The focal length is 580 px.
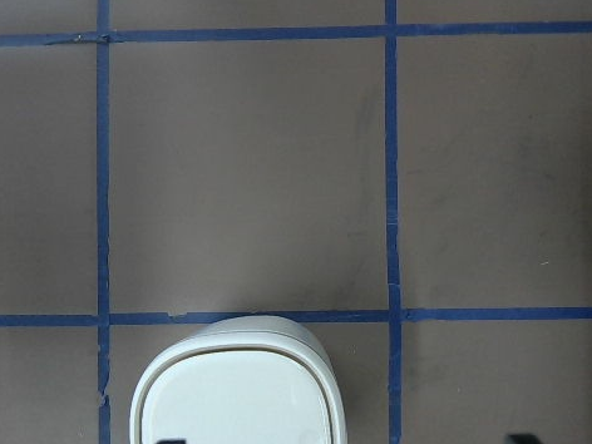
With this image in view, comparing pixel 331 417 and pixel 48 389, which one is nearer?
pixel 331 417

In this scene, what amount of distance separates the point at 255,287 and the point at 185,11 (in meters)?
0.24

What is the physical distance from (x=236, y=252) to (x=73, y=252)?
0.14 m

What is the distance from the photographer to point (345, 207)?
19.03 inches

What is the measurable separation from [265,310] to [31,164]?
23.0cm

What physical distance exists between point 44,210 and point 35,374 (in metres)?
0.14

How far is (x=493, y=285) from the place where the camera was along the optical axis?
0.48 metres

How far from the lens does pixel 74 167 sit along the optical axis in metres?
0.49

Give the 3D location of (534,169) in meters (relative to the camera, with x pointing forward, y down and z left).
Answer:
(0.479, -0.043, -0.198)

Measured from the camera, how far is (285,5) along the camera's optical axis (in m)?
0.49

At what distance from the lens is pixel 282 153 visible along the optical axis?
1.594ft

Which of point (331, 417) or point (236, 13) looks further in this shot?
point (236, 13)

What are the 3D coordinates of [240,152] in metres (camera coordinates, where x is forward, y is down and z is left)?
(0.487, -0.058, 0.047)

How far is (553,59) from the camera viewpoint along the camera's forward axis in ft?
1.58

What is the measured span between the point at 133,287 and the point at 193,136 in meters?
0.14

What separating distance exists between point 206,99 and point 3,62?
0.572 feet

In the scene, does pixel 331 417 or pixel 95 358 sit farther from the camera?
pixel 95 358

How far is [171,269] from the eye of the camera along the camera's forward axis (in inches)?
19.16

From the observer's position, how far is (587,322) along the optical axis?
475 mm

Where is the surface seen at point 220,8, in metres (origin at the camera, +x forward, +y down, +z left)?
(0.490, -0.178, 0.063)

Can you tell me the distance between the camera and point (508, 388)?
476 millimetres
